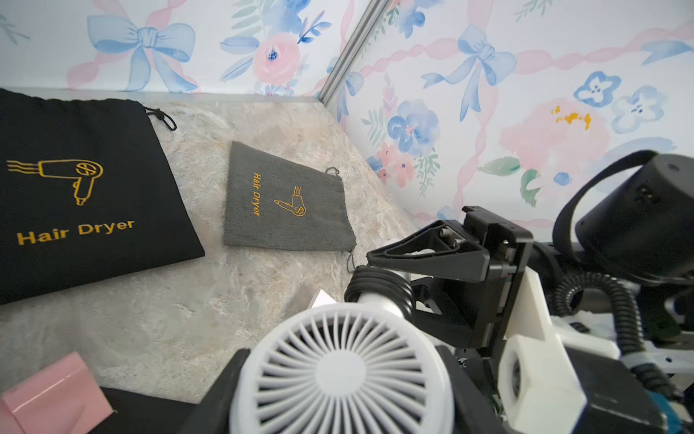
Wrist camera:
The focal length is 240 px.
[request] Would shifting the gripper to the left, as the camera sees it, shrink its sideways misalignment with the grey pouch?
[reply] yes
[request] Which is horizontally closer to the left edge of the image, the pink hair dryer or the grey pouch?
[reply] the pink hair dryer
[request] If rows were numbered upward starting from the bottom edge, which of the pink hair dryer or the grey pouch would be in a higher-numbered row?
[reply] the grey pouch
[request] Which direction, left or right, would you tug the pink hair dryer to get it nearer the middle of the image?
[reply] right
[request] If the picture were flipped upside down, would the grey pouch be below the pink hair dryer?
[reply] yes
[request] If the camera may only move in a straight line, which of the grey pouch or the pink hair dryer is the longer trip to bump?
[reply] the grey pouch
